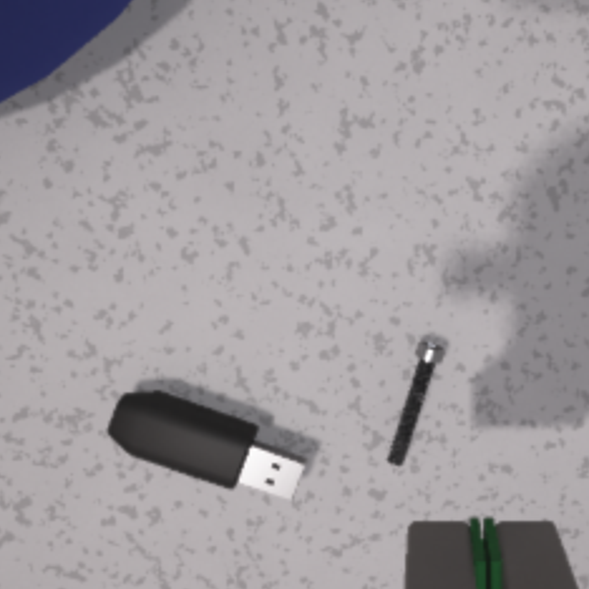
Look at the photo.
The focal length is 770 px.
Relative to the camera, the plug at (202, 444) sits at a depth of 0.164 m.
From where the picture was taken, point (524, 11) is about 0.154 m away.
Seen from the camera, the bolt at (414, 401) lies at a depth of 0.164 m.
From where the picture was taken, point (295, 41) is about 0.161 m away.
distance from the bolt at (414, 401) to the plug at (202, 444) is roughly 0.044 m
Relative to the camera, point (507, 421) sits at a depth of 0.167 m.
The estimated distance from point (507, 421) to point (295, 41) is 0.093 m.
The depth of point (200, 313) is 0.172 m.
